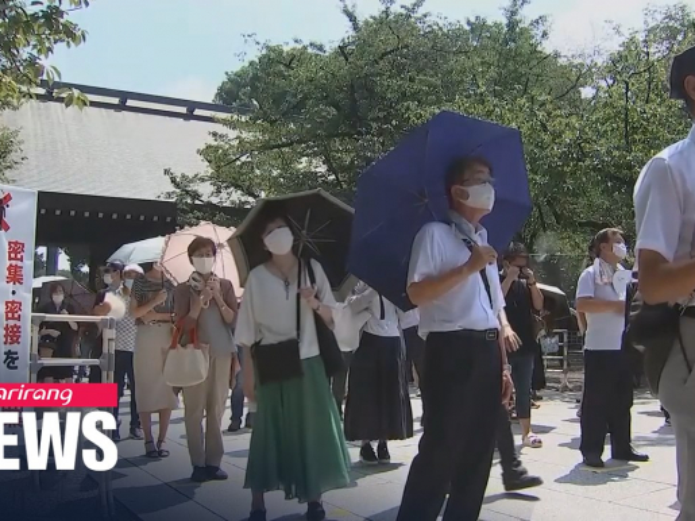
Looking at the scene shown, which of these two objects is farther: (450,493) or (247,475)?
(247,475)

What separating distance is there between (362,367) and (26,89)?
13.9ft

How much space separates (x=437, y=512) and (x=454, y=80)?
11903 millimetres

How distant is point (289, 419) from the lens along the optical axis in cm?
462

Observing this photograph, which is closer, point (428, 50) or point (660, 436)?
point (660, 436)

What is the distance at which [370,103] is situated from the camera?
13971mm

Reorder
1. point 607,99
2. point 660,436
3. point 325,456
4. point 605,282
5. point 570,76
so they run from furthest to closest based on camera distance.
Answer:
point 570,76 > point 607,99 > point 660,436 > point 605,282 > point 325,456

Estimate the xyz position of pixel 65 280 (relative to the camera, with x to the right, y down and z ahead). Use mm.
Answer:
(-3530, 245, 10153)

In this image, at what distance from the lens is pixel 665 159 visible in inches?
92.6

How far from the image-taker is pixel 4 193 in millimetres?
5953

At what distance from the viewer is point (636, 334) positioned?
242 cm

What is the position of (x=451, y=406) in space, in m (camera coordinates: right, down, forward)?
(0.45, 0.63, 3.44)

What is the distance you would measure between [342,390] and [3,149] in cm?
1165

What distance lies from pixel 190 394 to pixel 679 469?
14.1 feet

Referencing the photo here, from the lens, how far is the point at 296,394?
460 cm

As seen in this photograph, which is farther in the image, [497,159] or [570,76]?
[570,76]

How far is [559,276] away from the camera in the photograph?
1697 cm

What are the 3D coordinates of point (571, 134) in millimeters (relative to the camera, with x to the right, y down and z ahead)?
(3416, -1925, 12105)

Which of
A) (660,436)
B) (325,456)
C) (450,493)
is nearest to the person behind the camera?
(450,493)

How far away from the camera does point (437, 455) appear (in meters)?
3.44

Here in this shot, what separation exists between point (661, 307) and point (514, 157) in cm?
185

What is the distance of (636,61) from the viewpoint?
1324 cm

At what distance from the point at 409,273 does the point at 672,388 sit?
1442 mm
